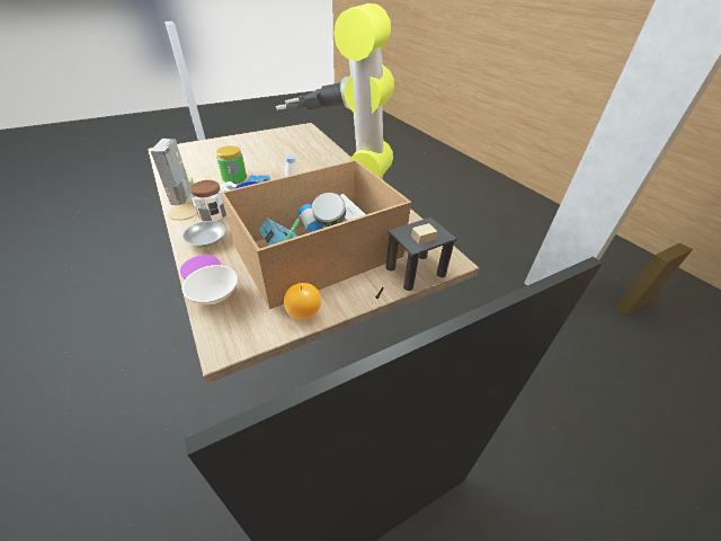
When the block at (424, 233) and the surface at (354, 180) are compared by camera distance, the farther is the surface at (354, 180).
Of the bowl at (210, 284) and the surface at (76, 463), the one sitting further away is the surface at (76, 463).
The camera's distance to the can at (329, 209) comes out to 90 cm.
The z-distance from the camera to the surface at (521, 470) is 146 cm.
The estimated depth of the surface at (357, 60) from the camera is 88 cm.
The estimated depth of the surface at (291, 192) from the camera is 96 cm.
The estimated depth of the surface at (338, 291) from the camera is 86 cm.
